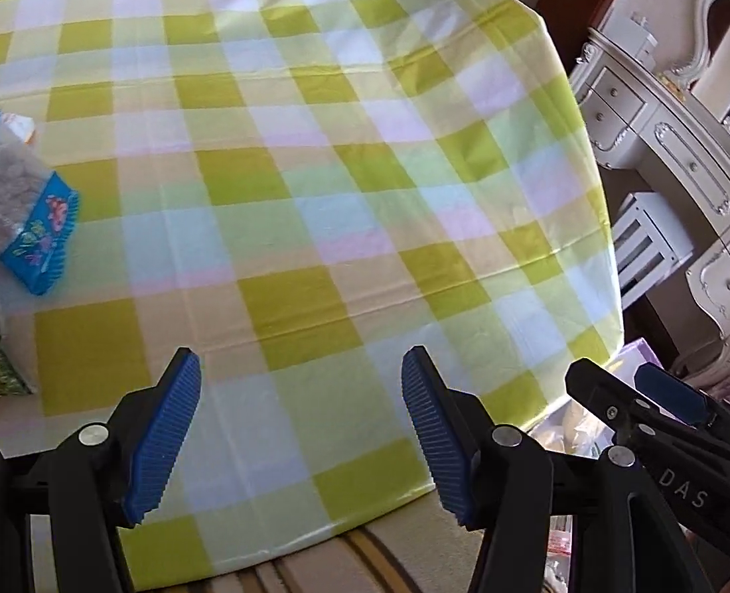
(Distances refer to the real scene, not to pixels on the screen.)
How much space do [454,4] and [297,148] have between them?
0.278m

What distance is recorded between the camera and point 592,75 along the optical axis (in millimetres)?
1137

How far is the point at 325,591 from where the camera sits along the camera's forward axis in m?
0.137

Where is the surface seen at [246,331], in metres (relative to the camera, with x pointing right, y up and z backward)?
(-0.060, -0.018, -0.203)

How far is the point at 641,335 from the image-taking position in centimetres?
154.5

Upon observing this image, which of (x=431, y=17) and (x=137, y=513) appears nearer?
(x=137, y=513)

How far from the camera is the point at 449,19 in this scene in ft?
1.233

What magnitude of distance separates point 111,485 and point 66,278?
0.529 ft

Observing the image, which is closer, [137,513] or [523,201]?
[137,513]

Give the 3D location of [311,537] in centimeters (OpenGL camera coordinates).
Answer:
(-2.0, -11.0, -16.2)

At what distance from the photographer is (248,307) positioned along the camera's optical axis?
0.211 m

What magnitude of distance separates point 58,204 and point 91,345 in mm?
77

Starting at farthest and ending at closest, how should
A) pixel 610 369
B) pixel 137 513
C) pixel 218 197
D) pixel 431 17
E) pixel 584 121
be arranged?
pixel 584 121 > pixel 610 369 > pixel 431 17 > pixel 218 197 > pixel 137 513

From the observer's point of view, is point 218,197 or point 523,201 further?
point 523,201

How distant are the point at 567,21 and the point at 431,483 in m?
1.666

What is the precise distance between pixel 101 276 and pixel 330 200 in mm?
161

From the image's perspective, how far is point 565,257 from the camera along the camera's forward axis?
13.91 inches

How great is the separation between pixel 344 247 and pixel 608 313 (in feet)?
0.869

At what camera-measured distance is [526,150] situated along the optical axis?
35.8cm

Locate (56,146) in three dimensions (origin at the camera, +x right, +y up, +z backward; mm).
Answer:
(-211, 101, -209)

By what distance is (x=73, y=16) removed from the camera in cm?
26.4

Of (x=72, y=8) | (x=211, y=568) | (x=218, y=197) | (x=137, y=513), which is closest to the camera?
(x=137, y=513)

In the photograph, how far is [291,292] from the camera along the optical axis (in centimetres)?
22.7
